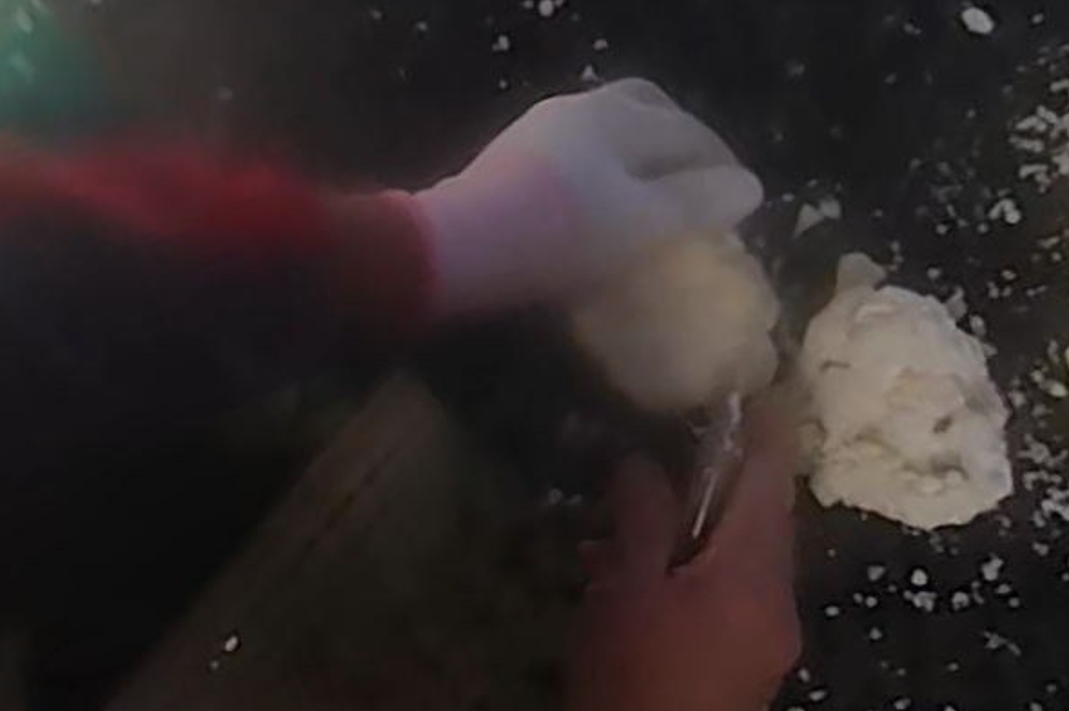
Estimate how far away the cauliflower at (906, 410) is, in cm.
45.0
